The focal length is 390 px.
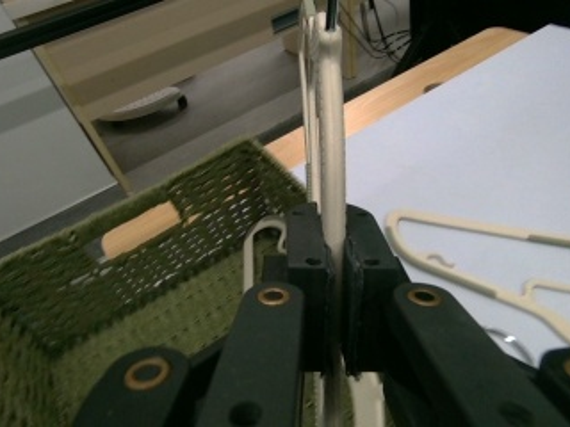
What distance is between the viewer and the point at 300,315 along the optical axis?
0.216 ft

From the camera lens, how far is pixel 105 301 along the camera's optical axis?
0.368m

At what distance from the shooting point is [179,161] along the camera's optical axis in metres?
1.608

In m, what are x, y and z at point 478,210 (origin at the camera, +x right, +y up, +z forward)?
(0.205, 0.003, 0.407)

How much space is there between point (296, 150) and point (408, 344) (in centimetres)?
50.8

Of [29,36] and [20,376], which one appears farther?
[29,36]

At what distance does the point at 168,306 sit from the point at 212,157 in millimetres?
154

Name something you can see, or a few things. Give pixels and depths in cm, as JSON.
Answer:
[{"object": "basket", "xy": [89, 294], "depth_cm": 35.3}]

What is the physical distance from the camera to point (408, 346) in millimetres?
63

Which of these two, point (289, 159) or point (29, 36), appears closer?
point (289, 159)

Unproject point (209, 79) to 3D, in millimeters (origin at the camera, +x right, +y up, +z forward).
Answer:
(-406, 722, 2075)

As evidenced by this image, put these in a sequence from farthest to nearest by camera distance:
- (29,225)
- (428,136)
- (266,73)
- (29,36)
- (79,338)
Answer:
(266,73) → (29,225) → (29,36) → (428,136) → (79,338)

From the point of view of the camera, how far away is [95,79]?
4.131ft

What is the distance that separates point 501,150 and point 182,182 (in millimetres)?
376

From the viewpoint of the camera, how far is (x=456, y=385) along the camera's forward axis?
5.0cm

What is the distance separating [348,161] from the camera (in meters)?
0.496

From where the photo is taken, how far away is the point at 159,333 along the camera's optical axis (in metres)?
0.362

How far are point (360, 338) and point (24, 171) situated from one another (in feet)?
4.812
